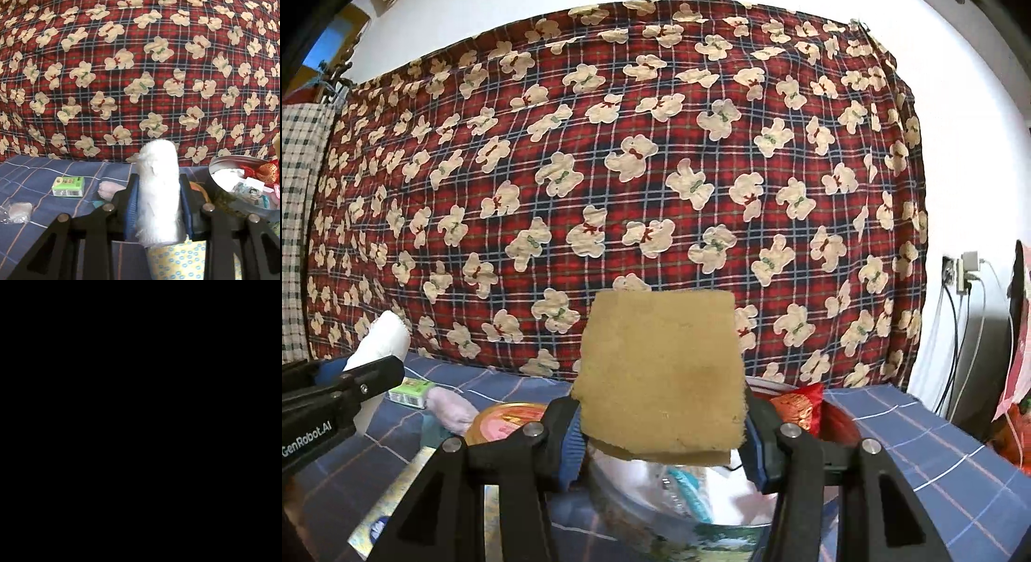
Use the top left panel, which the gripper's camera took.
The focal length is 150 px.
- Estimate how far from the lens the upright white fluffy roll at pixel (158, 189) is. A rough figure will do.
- 10 centimetres.
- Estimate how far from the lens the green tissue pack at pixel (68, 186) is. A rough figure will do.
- 28 centimetres.
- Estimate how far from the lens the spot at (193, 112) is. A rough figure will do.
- 41 centimetres.
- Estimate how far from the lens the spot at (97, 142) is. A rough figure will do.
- 43 centimetres.
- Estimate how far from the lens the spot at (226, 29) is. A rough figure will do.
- 32 centimetres.
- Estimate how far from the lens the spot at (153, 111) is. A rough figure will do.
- 41 centimetres.
